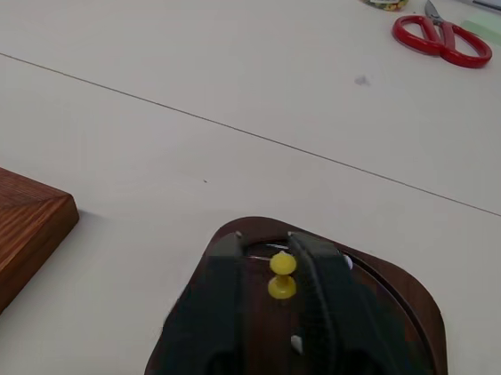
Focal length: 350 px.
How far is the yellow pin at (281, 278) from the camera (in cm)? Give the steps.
Actual size ≈ 1.3 cm
Opposite edges: (281, 299), (283, 252)
Apparent size = √((283 - 281)² + (299 - 252)²) = 47 px
Depth = focal length · actual size / apparent size = 350 · 1.3 / 47 = 9.7 cm
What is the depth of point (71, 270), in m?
0.14
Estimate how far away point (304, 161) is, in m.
0.20
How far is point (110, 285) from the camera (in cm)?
13.3
